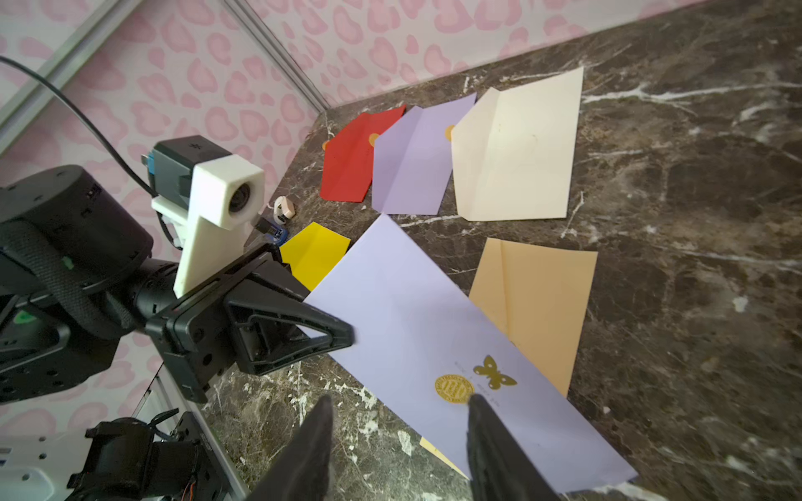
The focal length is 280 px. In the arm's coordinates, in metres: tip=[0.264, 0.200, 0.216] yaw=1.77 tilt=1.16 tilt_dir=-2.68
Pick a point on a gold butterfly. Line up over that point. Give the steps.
Gold butterfly: at (488, 371)
Where the gripper would land: (525, 445)
Gap right in the picture ≈ 0.010 m (measured in the arm's xy plane; from this camera angle, the point appears left of the landing spot)
Gap up in the picture ≈ 0.031 m
Picture right, in the arm's axes = (cos(yaw), sin(yaw)) = (cos(1.77), sin(1.77)) = (-0.198, 0.980)
Picture up, in the arm's axes = (-sin(yaw), cos(yaw)) = (-0.980, -0.198)
Move = gap right · picture right + gap up · picture up = 0.010 · (-0.198, 0.980) + 0.031 · (-0.980, -0.198) = (-0.032, 0.004) m
New position = tip + move = (0.264, 0.200) + (-0.032, 0.004) = (0.232, 0.204) m
Length of the move = √((-0.032)² + 0.004²) = 0.032 m
Lined up before moving (within 0.02 m)? 0.032 ≥ 0.02, so no
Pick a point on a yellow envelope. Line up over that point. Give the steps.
Yellow envelope: at (530, 289)
Where the gripper would land: (525, 445)
Gap right in the picture ≈ 0.037 m
Gap up in the picture ≈ 0.125 m
Picture right, in the arm's axes = (cos(yaw), sin(yaw)) = (cos(1.77), sin(1.77)) = (-0.198, 0.980)
Picture up, in the arm's axes = (-sin(yaw), cos(yaw)) = (-0.980, -0.198)
Move = gap right · picture right + gap up · picture up = 0.037 · (-0.198, 0.980) + 0.125 · (-0.980, -0.198) = (-0.130, 0.012) m
New position = tip + move = (0.264, 0.200) + (-0.130, 0.012) = (0.134, 0.212) m
Length of the move = √((-0.130)² + 0.012²) = 0.131 m
Lined up before moving (within 0.02 m)? 0.131 ≥ 0.02, so no
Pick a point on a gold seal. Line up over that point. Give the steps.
Gold seal: at (455, 388)
Where the gripper would land: (525, 445)
Gap right in the picture ≈ -0.015 m
Gap up in the picture ≈ 0.025 m
Picture right, in the arm's axes = (cos(yaw), sin(yaw)) = (cos(1.77), sin(1.77)) = (-0.198, 0.980)
Picture up, in the arm's axes = (-sin(yaw), cos(yaw)) = (-0.980, -0.198)
Move = gap right · picture right + gap up · picture up = -0.015 · (-0.198, 0.980) + 0.025 · (-0.980, -0.198) = (-0.022, -0.020) m
New position = tip + move = (0.264, 0.200) + (-0.022, -0.020) = (0.242, 0.180) m
Length of the move = √((-0.022)² + (-0.020)²) = 0.030 m
Lined up before moving (within 0.02 m)? 0.030 ≥ 0.02, so no
